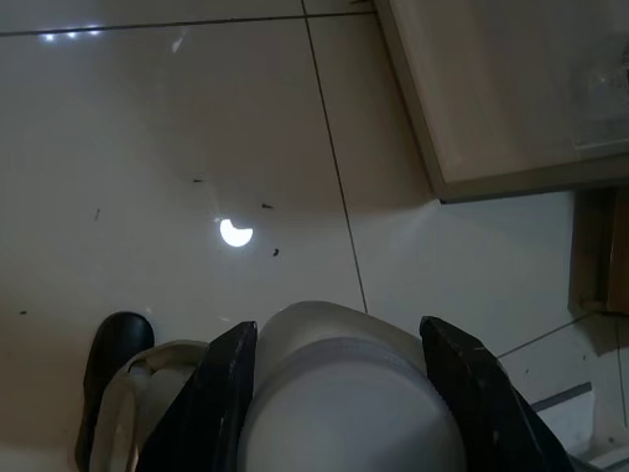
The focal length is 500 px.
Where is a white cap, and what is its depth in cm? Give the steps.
Position in the image: (348, 454)
Endpoints: (243, 429), (465, 465)
Apparent size = √((465 − 243)² + (465 − 429)²) = 225 px
Actual size ≈ 3.4 cm
Distance from the camera = focal length × actual size ÷ apparent size = 500 × 3.4 ÷ 225 = 7.6 cm
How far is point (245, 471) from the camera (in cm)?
7.3
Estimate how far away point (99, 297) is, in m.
0.597
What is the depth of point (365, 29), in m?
0.726
